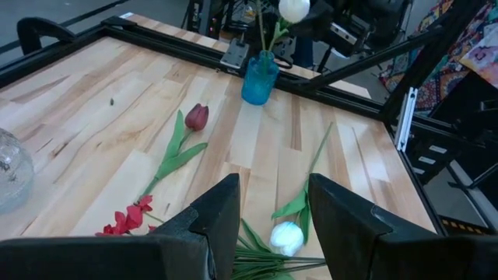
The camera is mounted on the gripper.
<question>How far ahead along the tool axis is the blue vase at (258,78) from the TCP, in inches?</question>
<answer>17.1</answer>
